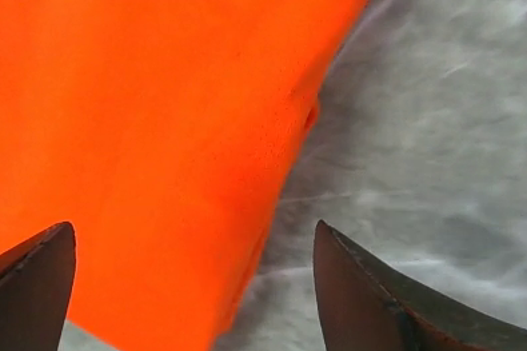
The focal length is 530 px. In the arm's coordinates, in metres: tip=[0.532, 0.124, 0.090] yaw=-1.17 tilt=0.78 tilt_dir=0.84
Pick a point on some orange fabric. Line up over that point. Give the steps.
Orange fabric: at (91, 40)
Spot straight below the gripper: (244, 201)
Error right in the image ≈ -0.069 m
Error up in the image ≈ 0.058 m
Image right, in the arm's axes = (cos(yaw), sin(yaw)) = (cos(-1.17), sin(-1.17)) = (0.390, -0.921)
Image up, in the arm's axes = (-sin(yaw), cos(yaw)) = (0.921, 0.390)
Move = error right · image right + error up · image up = -0.069 · (0.390, -0.921) + 0.058 · (0.921, 0.390) = (0.027, 0.086) m
New position = tip + move = (0.532, 0.124) + (0.027, 0.086) = (0.559, 0.210) m
Distance to move = √(0.027² + 0.086²) = 0.090 m
Already lined up (within 0.02 m)? 0.090 ≥ 0.02, so no
